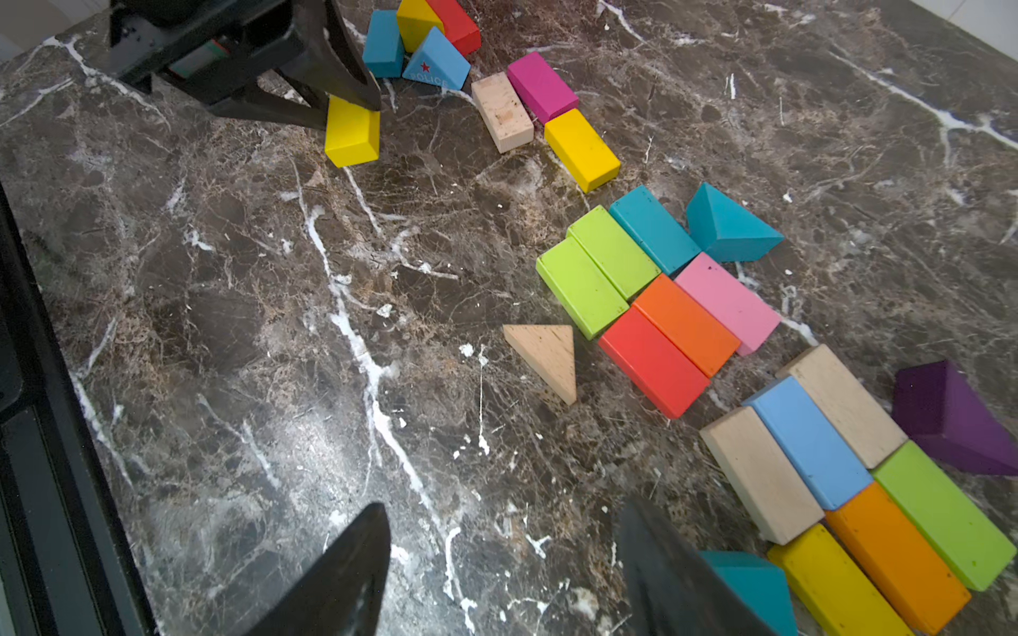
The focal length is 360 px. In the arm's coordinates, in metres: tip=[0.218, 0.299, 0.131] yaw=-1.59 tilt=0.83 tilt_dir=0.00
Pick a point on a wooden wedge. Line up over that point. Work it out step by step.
Wooden wedge: pixel (544, 357)
Spot straight below the gripper: (514, 489)
Gap right in the image ≈ 0.018 m
Gap up in the image ≈ 0.065 m
Image right, in the arm's axes = (cos(yaw), sin(yaw)) = (cos(-1.59), sin(-1.59)) = (-0.019, -1.000)
Image up, in the arm's axes = (-sin(yaw), cos(yaw)) = (1.000, -0.019)
Move = gap right * image right + gap up * image up = 0.018 * (-0.019, -1.000) + 0.065 * (1.000, -0.019) = (0.065, -0.019) m
Target = tip + move = (0.218, 0.299) + (0.065, -0.019) = (0.283, 0.280) m
Distance to move = sqrt(0.065^2 + (-0.019)^2) = 0.068 m
Lined up before the move (within 0.02 m)? 0.068 >= 0.02, so no
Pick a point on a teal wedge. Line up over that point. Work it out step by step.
Teal wedge: pixel (726, 227)
Spot straight below the gripper: (514, 489)
Gap right in the image ≈ 0.132 m
Gap up in the image ≈ 0.141 m
Image right, in the arm's axes = (cos(yaw), sin(yaw)) = (cos(-1.59), sin(-1.59)) = (-0.019, -1.000)
Image up, in the arm's axes = (-sin(yaw), cos(yaw)) = (1.000, -0.019)
Move = gap right * image right + gap up * image up = 0.132 * (-0.019, -1.000) + 0.141 * (1.000, -0.019) = (0.138, -0.135) m
Target = tip + move = (0.218, 0.299) + (0.138, -0.135) = (0.356, 0.164) m
Distance to move = sqrt(0.138^2 + (-0.135)^2) = 0.193 m
Lined up before the move (within 0.02 m)? 0.193 >= 0.02, so no
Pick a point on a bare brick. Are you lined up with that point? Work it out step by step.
Bare brick: pixel (502, 109)
Spot straight below the gripper: (514, 489)
Gap right in the image ≈ -0.009 m
Gap up in the image ≈ 0.252 m
Image right, in the arm's axes = (cos(yaw), sin(yaw)) = (cos(-1.59), sin(-1.59)) = (-0.019, -1.000)
Image up, in the arm's axes = (-sin(yaw), cos(yaw)) = (1.000, -0.019)
Move = gap right * image right + gap up * image up = -0.009 * (-0.019, -1.000) + 0.252 * (1.000, -0.019) = (0.252, 0.004) m
Target = tip + move = (0.218, 0.299) + (0.252, 0.004) = (0.470, 0.303) m
Distance to move = sqrt(0.252^2 + 0.004^2) = 0.252 m
Lined up (within 0.02 m)? 0.252 >= 0.02, so no
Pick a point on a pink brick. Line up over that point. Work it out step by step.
Pink brick: pixel (542, 84)
Spot straight below the gripper: (514, 489)
Gap right in the image ≈ 0.023 m
Gap up in the image ≈ 0.274 m
Image right, in the arm's axes = (cos(yaw), sin(yaw)) = (cos(-1.59), sin(-1.59)) = (-0.019, -1.000)
Image up, in the arm's axes = (-sin(yaw), cos(yaw)) = (1.000, -0.019)
Move = gap right * image right + gap up * image up = 0.023 * (-0.019, -1.000) + 0.274 * (1.000, -0.019) = (0.274, -0.028) m
Target = tip + move = (0.218, 0.299) + (0.274, -0.028) = (0.492, 0.271) m
Distance to move = sqrt(0.274^2 + (-0.028)^2) = 0.275 m
Lined up before the move (within 0.02 m)? 0.275 >= 0.02, so no
